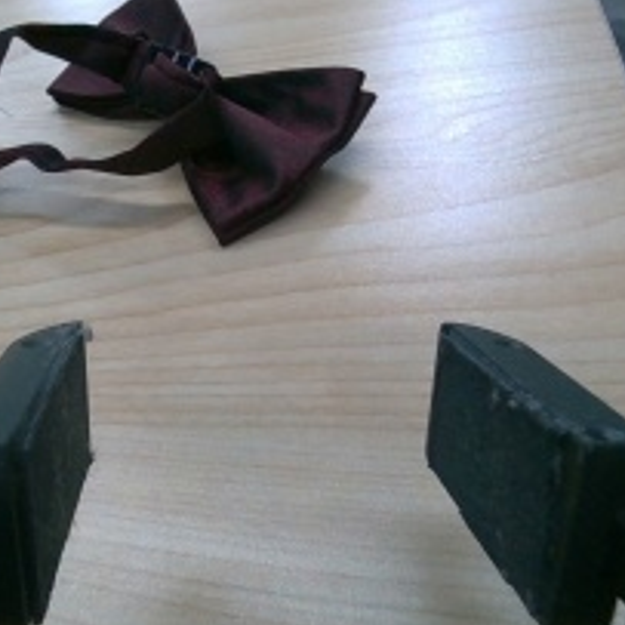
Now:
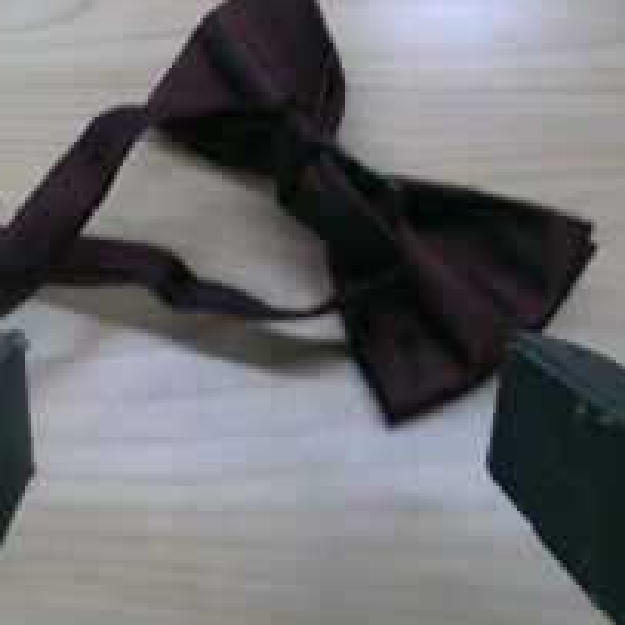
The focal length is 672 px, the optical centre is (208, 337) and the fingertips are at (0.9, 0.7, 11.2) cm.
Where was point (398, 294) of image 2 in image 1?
[225, 150]
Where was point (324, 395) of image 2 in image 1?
[171, 236]
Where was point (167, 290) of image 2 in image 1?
[41, 161]
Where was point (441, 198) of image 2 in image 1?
[257, 83]
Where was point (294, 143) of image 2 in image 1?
[141, 57]
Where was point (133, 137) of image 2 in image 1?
[5, 49]
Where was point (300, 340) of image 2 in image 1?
[154, 207]
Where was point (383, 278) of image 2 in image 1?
[212, 139]
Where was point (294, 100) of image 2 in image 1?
[145, 36]
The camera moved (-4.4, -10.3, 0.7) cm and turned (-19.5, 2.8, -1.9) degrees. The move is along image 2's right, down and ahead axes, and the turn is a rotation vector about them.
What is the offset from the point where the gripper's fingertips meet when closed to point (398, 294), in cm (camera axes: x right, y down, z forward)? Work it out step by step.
Match in image 1: (225, 150)
Lens distortion: small
With the camera's turn undone = (225, 150) rotated by (19.5, -2.8, 1.9) degrees = (203, -134)
Shift in y = -134 - 294 = -428 px
Pixels from centre = -134 - 337 = -471 px
Depth = (focal length · move down - pixels from centre · move ahead) / shift = (672 · (-10.3) - (-471) · 0.7) / (-428) = (-6921.6 - (-329.7)) / (-428) = -6591.9 / (-428) = 15.4 cm
Right of the camera = (x - centre x) · depth / focal length = (398 - 208) · 15.4 / 672 = 4.4 cm
Down from the camera = (y - centre y) · depth / focal length = (294 - 337) · 15.4 / 672 = -1.0 cm
From the fingertips = (right, down, depth) - fingertips = (4.4, -1.0, 15.4) - (0.9, 0.7, 11.2) = (3.5, -1.7, 4.2) cm
Would the fingertips close on that exact spot? no
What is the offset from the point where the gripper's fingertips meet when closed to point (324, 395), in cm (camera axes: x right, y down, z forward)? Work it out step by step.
Match in image 1: (171, 236)
Lens distortion: small
With the camera's turn undone = (171, 236) rotated by (19.5, -2.8, 1.9) degrees = (139, -24)
Shift in y = -24 - 395 = -419 px
Pixels from centre = -24 - 337 = -361 px
Depth = (focal length · move down - pixels from centre · move ahead) / shift = (672 · (-10.3) - (-361) · 0.7) / (-419) = (-6921.6 - (-252.7)) / (-419) = -6668.9 / (-419) = 15.9 cm
Right of the camera = (x - centre x) · depth / focal length = (324 - 208) · 15.9 / 672 = 2.7 cm
Down from the camera = (y - centre y) · depth / focal length = (395 - 337) · 15.9 / 672 = 1.4 cm
From the fingertips = (right, down, depth) - fingertips = (2.7, 1.4, 15.9) - (0.9, 0.7, 11.2) = (1.8, 0.7, 4.7) cm
Would the fingertips close on that exact spot? no
